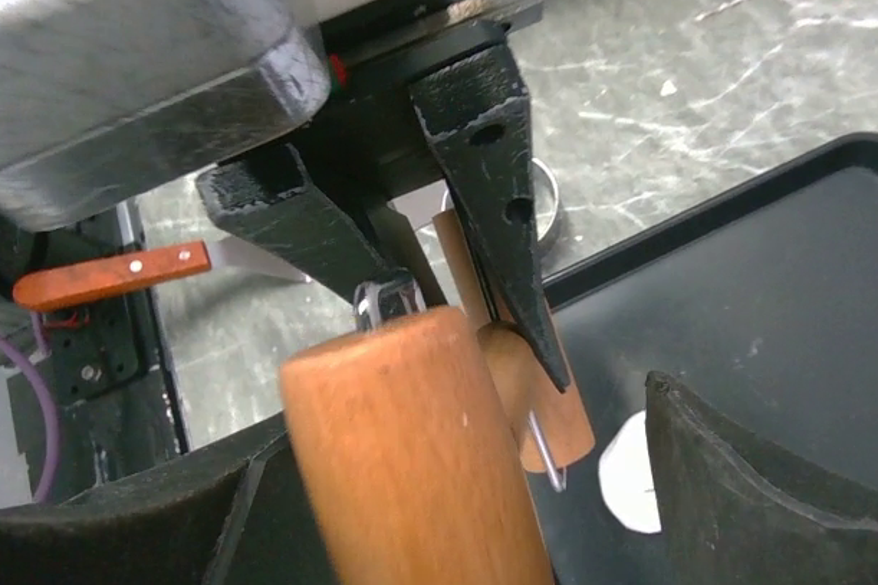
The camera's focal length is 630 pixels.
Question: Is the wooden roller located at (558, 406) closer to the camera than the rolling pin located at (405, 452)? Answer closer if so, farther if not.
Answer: Farther

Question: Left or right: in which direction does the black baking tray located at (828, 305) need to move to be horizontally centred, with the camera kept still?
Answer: Left

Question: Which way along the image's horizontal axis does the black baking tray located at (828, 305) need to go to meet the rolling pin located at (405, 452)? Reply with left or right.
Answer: Left

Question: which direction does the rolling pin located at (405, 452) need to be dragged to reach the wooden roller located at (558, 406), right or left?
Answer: Right

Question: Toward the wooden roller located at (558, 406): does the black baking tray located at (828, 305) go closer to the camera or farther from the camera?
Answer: Closer

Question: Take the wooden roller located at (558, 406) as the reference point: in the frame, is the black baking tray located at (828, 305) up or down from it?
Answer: Up

